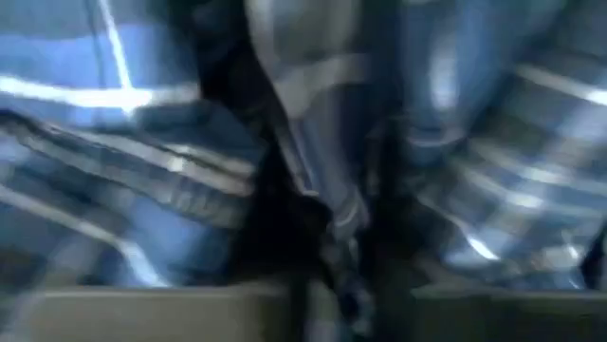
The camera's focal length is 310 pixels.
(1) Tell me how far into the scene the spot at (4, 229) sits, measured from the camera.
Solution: About 8.4cm.
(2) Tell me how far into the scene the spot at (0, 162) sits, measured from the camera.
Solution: About 8.7cm.
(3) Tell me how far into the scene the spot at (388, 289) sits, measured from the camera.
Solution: About 7.3cm.
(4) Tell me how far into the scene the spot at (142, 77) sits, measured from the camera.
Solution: About 8.0cm.
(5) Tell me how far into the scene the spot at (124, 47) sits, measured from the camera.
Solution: About 7.8cm.
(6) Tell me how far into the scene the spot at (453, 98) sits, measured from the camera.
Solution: About 8.8cm.
